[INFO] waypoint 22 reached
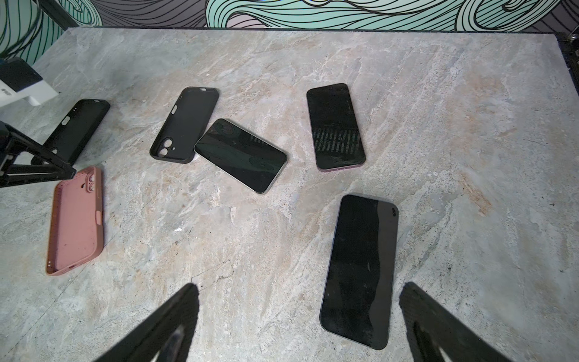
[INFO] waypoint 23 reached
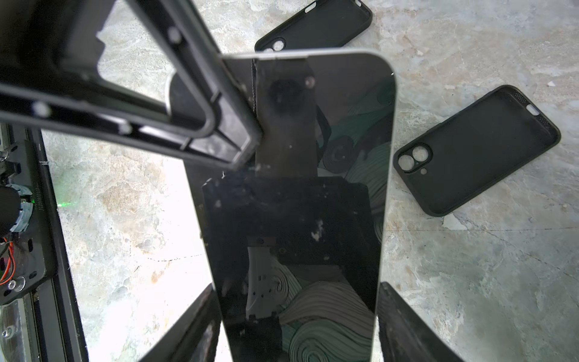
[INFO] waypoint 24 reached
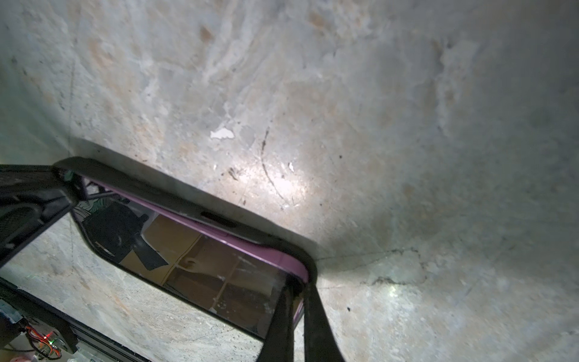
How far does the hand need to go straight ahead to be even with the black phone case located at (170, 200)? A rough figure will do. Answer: 3 centimetres
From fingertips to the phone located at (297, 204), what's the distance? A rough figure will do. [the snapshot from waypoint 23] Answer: 5 centimetres
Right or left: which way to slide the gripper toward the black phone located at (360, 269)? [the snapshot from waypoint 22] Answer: Right
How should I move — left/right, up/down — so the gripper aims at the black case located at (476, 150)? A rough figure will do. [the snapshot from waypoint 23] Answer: Right 19 centimetres and up 2 centimetres
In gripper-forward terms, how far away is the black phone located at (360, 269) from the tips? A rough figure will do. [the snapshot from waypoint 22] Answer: 10 centimetres
